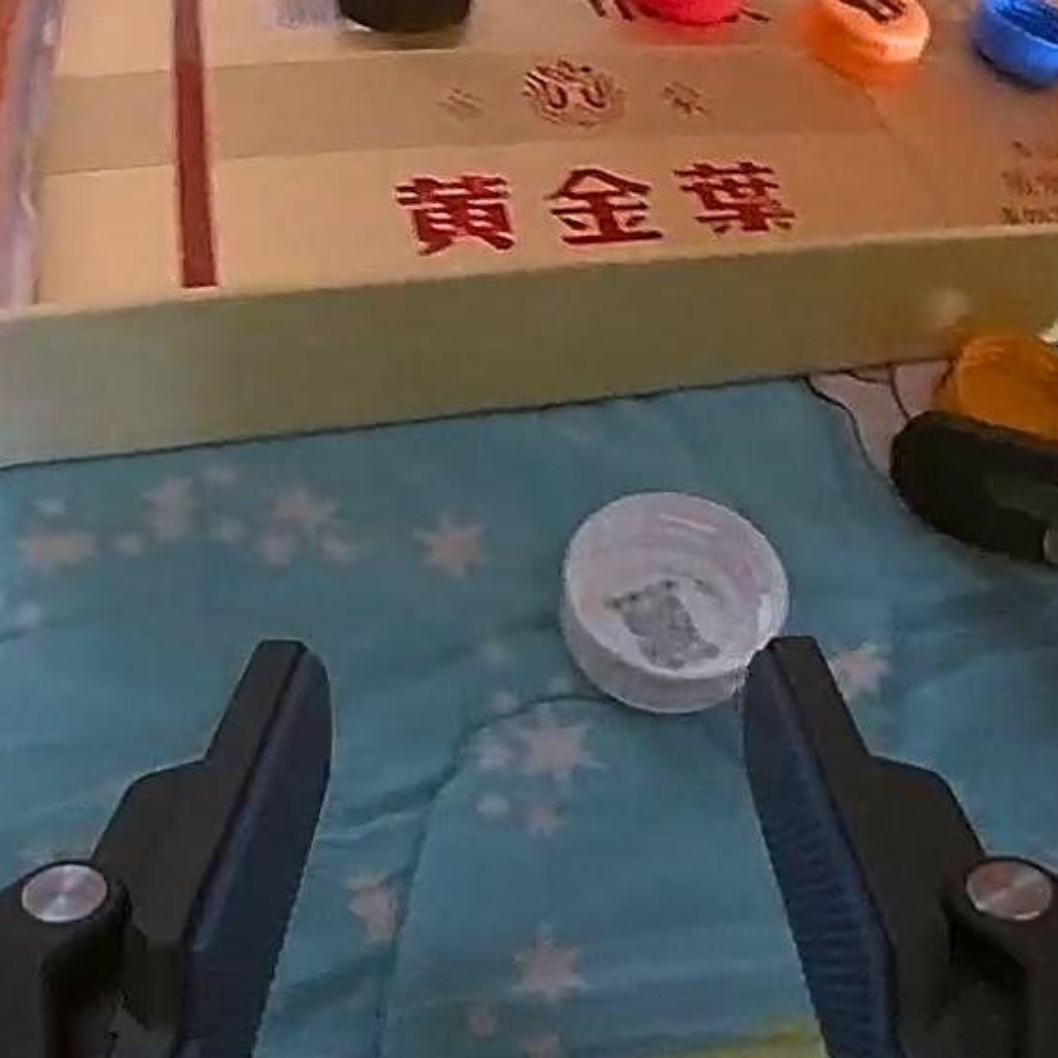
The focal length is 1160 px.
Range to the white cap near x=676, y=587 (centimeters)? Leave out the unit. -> 15.5
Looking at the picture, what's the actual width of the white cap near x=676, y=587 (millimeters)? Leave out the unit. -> 31
